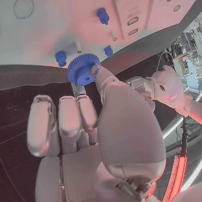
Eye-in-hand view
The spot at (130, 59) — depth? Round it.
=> 40 cm.
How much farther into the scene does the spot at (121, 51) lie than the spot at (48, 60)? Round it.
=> 12 cm.
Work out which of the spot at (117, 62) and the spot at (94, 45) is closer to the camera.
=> The spot at (94, 45).
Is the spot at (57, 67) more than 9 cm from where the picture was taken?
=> Yes.
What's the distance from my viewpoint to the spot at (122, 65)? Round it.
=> 45 cm.
